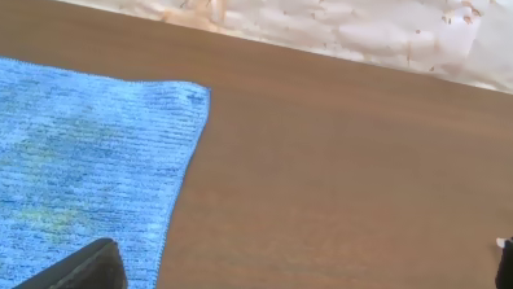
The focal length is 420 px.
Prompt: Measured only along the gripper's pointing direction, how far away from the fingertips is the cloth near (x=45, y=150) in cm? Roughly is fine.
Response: 20

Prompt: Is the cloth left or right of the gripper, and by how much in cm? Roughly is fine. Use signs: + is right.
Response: -22

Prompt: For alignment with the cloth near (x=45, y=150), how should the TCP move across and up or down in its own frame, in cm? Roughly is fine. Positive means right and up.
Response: -22, -11

